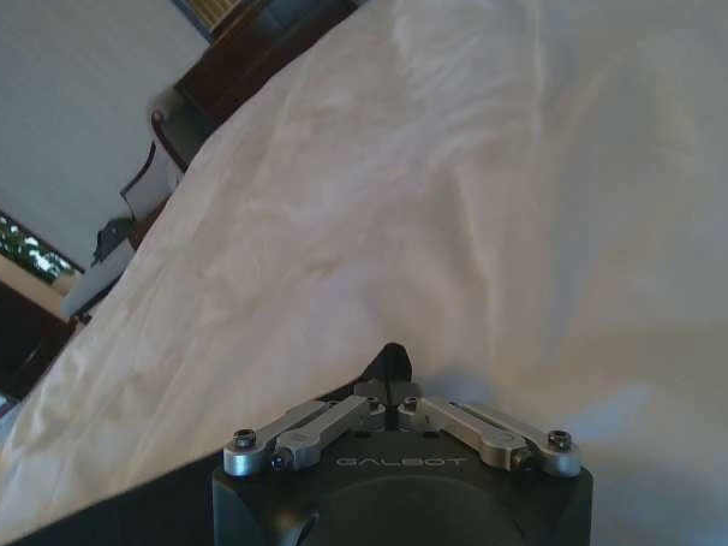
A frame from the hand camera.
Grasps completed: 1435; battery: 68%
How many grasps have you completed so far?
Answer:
I have completed 1435 grasps.
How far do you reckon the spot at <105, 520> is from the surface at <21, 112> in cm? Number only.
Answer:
418.1
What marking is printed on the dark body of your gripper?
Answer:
The word GALBOT is printed on it.
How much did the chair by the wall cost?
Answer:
I can't tell what the chair cost from a photo.
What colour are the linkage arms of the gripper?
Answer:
Silver grey
